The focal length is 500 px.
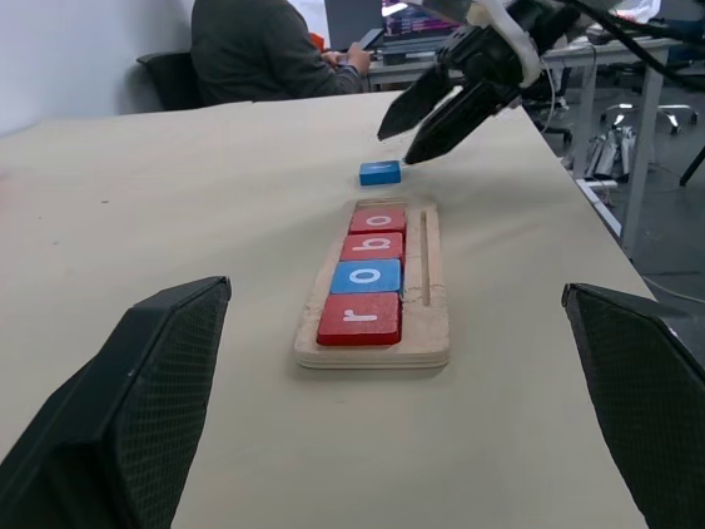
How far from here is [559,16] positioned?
30.5cm

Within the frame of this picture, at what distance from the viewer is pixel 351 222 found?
299mm

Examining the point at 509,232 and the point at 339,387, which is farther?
the point at 509,232

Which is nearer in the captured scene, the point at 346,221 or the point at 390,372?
the point at 390,372

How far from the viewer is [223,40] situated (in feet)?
3.446

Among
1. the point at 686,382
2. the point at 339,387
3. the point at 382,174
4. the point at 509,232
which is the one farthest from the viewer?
the point at 382,174

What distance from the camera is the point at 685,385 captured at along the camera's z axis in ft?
0.209

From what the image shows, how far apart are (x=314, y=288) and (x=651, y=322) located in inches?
6.85

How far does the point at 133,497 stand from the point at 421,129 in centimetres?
32.6

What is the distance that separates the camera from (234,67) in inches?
42.28

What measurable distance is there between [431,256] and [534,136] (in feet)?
0.788

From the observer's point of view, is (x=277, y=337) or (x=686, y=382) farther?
(x=277, y=337)

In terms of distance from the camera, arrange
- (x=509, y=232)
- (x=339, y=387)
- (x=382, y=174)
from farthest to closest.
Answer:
(x=382, y=174), (x=509, y=232), (x=339, y=387)

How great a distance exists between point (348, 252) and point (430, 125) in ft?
0.455

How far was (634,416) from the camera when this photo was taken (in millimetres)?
76

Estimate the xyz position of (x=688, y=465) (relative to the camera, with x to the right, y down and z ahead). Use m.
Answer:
(0.044, 0.027, 0.063)

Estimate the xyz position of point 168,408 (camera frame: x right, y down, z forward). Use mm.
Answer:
(-26, 21, 71)

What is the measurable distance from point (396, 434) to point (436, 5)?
26.7cm

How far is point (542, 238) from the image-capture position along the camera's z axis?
271mm

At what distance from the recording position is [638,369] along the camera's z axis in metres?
0.075

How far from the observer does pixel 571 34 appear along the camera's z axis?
1.056 feet

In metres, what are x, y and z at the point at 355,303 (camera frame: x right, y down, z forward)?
(0.001, 0.017, 0.210)

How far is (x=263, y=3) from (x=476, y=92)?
885 mm
